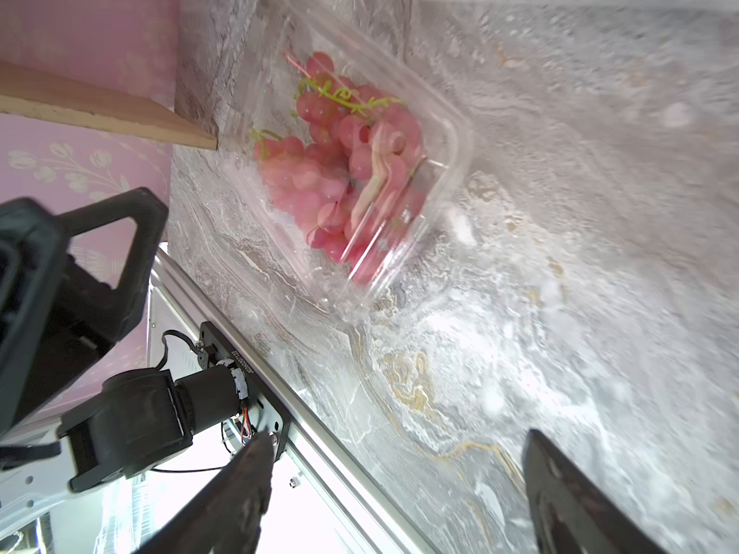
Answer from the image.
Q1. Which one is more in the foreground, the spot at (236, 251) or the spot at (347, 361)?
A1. spot at (347, 361)

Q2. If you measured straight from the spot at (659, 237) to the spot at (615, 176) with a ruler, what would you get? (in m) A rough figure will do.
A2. 0.03

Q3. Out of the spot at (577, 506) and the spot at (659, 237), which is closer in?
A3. spot at (577, 506)

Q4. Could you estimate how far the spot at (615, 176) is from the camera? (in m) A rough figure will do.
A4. 0.15

